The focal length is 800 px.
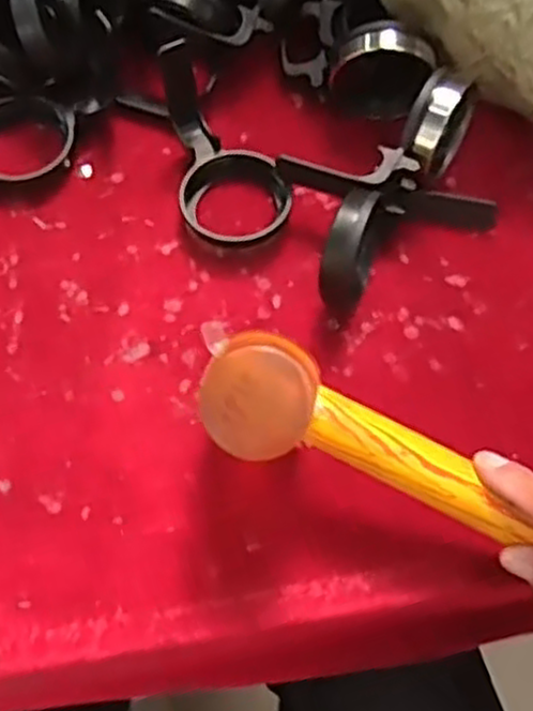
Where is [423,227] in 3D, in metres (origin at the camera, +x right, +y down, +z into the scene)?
(0.103, -0.085, 0.532)

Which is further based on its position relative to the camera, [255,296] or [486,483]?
[255,296]

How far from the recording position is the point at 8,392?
476 millimetres

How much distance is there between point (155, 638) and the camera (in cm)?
42.0

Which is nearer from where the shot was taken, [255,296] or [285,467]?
[285,467]

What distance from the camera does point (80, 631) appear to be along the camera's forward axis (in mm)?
421

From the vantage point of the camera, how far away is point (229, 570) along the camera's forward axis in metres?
0.436

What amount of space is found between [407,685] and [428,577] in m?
0.126

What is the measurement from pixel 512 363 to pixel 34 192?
1.092 ft

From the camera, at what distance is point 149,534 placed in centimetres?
44.1

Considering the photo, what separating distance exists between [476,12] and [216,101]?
18.4 centimetres

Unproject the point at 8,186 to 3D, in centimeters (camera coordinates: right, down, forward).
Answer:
(-17.7, -11.5, 53.5)

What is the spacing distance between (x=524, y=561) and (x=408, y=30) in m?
0.350

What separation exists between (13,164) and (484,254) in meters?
0.327

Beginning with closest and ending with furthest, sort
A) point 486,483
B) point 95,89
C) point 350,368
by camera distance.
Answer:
point 486,483, point 350,368, point 95,89

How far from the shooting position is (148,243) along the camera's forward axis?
0.523 m

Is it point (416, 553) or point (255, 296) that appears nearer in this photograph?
point (416, 553)

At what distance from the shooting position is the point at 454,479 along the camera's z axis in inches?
15.46

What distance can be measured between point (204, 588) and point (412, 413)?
0.516ft

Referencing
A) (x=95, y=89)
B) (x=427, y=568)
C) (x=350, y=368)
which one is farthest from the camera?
(x=95, y=89)

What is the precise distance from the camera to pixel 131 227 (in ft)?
1.733

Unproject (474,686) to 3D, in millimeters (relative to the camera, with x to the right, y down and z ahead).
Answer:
(137, 218, 537)

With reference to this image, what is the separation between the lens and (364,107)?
55.9cm
